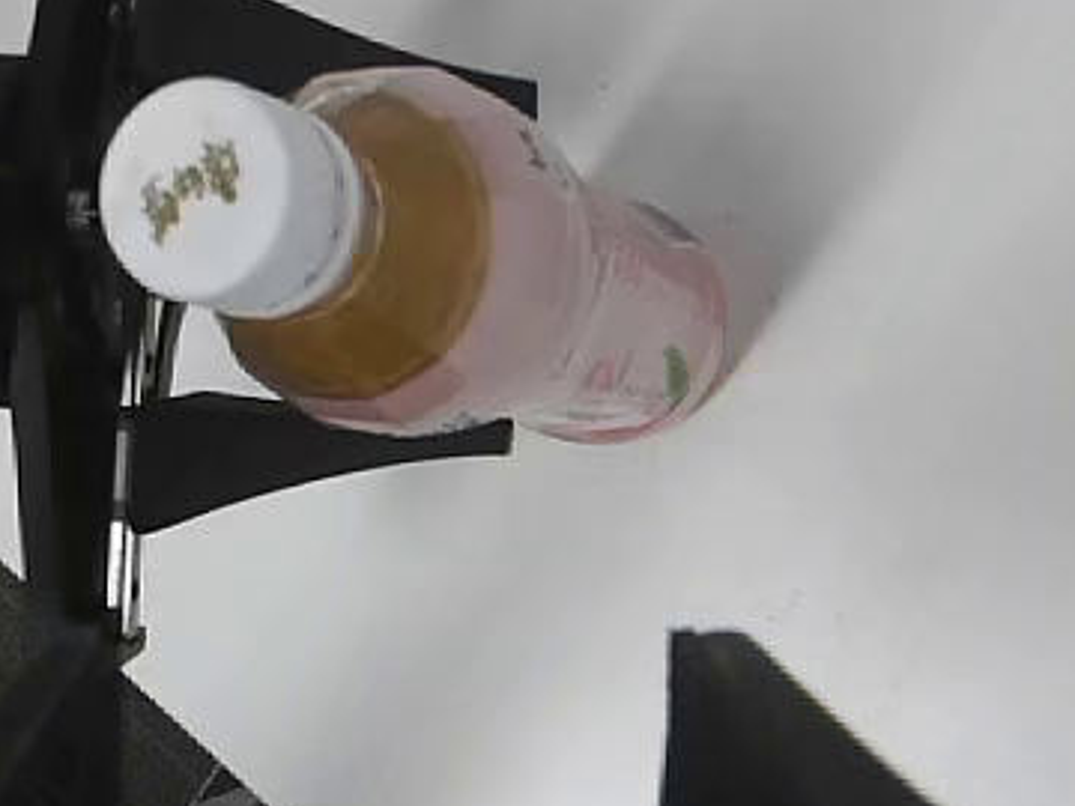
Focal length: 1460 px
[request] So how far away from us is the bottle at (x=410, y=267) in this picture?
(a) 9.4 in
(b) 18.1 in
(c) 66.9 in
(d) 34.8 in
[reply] (a)
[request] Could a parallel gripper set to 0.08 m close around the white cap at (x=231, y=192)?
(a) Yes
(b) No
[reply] (a)
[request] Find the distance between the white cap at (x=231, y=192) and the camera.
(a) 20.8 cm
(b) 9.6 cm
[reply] (a)
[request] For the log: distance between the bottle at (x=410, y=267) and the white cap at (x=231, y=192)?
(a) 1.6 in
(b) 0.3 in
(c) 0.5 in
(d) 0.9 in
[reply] (a)
